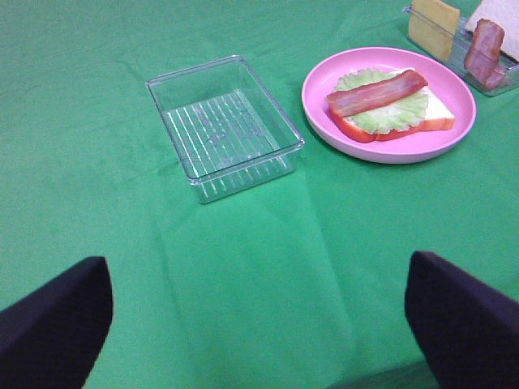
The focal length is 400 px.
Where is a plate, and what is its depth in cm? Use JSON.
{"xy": [420, 146], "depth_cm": 48.1}
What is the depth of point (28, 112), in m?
0.555
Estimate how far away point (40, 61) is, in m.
0.633
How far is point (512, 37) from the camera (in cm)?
58.2
